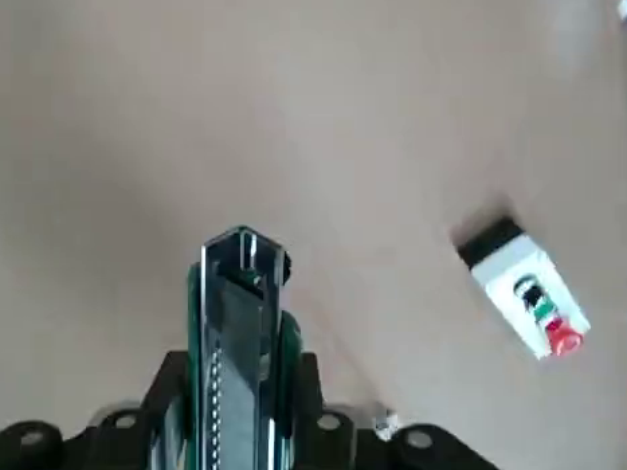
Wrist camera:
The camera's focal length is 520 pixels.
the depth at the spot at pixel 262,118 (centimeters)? It's 46.1cm away.
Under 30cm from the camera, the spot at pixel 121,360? No
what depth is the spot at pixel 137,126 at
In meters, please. Approximately 0.437m.
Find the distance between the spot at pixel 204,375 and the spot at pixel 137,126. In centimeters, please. Looks like 35.0cm.
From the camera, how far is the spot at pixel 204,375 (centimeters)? The camera is 13.7cm from the spot at pixel 204,375.
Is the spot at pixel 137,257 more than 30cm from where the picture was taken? Yes
